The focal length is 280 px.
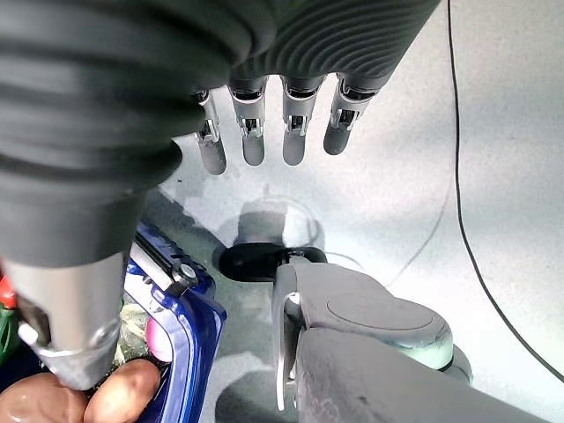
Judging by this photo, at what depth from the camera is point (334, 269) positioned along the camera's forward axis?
0.935 feet

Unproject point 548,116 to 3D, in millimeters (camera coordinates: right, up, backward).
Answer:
(557, 215, -541)

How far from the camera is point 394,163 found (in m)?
0.548

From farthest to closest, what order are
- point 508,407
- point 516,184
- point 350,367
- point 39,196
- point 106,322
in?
point 516,184
point 350,367
point 508,407
point 106,322
point 39,196

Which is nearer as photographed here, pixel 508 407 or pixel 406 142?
pixel 508 407

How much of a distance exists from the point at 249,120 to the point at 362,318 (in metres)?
0.135

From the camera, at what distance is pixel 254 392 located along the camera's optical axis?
54.8cm

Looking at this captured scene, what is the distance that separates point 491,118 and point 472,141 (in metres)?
0.057

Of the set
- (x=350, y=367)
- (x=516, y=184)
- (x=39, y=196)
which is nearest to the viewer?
(x=39, y=196)

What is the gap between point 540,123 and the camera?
21.27 inches

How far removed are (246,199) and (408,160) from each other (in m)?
0.328

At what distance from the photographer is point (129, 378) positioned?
12.50 inches

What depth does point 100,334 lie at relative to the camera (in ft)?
0.216

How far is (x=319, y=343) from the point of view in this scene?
0.147 m

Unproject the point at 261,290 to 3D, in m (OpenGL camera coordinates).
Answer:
(-0.012, -0.124, -0.531)

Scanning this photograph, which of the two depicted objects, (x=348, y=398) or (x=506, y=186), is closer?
(x=348, y=398)

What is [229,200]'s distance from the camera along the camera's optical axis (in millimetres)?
553

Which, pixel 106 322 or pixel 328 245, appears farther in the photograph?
pixel 328 245

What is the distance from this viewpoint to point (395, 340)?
0.145 meters

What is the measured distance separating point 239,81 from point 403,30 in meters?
0.063

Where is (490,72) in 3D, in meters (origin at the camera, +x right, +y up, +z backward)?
(0.433, 0.296, -0.535)

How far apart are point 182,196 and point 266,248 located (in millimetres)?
198
